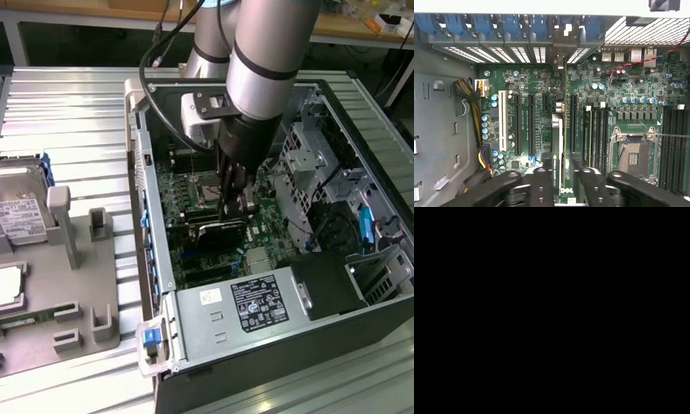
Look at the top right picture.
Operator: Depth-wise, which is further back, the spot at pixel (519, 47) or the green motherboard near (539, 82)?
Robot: the green motherboard near (539, 82)
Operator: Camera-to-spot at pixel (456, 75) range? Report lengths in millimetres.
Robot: 195 mm
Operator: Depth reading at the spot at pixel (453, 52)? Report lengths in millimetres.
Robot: 167 mm
